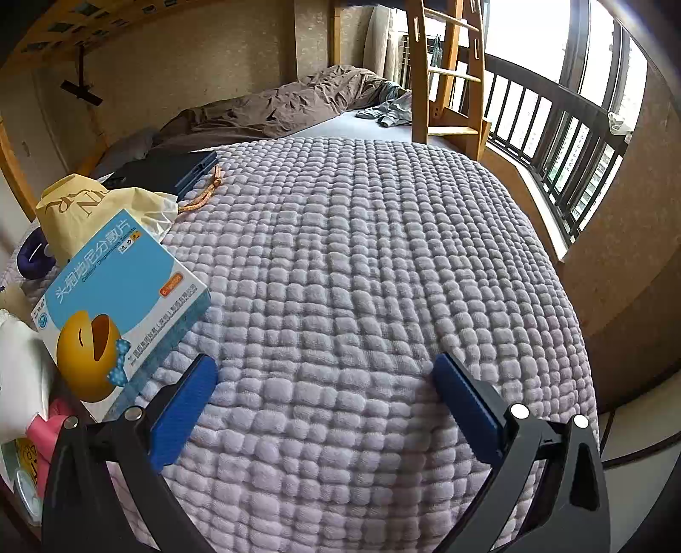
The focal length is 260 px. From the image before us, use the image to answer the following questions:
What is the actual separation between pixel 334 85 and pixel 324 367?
6.822ft

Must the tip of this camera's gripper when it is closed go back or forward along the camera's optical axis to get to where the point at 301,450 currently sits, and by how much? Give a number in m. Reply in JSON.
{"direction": "back", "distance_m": 0.043}

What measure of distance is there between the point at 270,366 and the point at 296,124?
1.521 meters

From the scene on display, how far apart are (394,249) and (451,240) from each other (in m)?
0.040

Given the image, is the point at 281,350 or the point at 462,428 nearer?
the point at 462,428

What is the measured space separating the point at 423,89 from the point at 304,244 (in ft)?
3.436

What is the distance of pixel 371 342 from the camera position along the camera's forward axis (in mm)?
113

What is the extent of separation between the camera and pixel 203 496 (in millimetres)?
71

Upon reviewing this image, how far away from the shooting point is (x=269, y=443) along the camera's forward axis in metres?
0.087

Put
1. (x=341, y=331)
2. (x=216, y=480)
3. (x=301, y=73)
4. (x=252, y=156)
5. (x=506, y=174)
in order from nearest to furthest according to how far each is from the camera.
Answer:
1. (x=216, y=480)
2. (x=341, y=331)
3. (x=252, y=156)
4. (x=506, y=174)
5. (x=301, y=73)

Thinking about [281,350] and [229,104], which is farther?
[229,104]

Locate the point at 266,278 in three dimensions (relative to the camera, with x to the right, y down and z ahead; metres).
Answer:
(-0.032, -0.004, 0.133)

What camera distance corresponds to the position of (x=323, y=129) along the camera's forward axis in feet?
4.150

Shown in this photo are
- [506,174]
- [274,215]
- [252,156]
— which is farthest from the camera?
[506,174]

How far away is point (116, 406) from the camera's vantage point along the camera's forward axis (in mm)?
78

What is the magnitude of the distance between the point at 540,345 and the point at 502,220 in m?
0.105

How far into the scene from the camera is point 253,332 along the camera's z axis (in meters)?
0.115

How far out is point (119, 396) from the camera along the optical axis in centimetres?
8.0

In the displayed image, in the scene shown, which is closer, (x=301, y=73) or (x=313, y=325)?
(x=313, y=325)

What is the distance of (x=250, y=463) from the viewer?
82mm

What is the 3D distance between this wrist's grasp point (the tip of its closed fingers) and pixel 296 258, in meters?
0.056

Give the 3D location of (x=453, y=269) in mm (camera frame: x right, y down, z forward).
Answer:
(70, -10, 136)

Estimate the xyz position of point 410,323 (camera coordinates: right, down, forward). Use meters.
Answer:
(0.039, 0.017, 0.118)

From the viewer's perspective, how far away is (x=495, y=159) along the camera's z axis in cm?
132.5

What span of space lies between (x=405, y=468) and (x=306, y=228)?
0.442ft

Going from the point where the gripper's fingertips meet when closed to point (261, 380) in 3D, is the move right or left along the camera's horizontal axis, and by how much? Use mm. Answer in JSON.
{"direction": "left", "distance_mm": 29}

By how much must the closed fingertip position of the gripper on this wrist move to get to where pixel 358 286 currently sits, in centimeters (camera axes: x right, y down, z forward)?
(1.4, -3.7, 0.1)
